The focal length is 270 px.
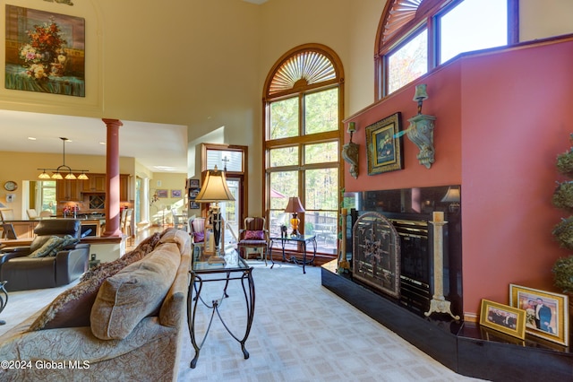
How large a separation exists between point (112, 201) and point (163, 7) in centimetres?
405

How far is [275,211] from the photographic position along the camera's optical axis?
5984 millimetres

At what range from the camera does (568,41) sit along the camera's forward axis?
2.10m

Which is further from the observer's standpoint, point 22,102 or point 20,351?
point 22,102

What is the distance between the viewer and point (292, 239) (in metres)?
4.89

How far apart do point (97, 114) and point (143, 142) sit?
188cm

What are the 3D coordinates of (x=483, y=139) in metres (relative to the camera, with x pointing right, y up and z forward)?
(1.66, 0.43, 2.24)

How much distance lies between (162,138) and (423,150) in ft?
19.8

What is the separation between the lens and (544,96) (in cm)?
215

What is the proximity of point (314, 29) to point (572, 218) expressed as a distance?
17.2ft

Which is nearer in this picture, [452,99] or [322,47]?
[452,99]

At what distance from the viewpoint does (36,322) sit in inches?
56.4

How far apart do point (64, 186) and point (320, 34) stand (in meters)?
8.87

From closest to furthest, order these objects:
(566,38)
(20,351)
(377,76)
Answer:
1. (20,351)
2. (566,38)
3. (377,76)

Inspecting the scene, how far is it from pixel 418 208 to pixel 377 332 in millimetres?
1309

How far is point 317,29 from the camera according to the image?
5.46 metres

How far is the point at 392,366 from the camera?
2.13m

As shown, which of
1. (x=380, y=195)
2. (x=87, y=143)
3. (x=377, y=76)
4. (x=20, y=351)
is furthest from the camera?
(x=87, y=143)

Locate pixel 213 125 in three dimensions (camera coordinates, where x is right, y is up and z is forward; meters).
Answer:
(-1.58, 1.42, 5.76)

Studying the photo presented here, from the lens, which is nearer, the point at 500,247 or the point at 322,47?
the point at 500,247

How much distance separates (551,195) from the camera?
214 cm

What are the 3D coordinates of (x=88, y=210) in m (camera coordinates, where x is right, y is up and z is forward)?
(-6.53, -0.63, 8.77)

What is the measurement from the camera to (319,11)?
543 centimetres
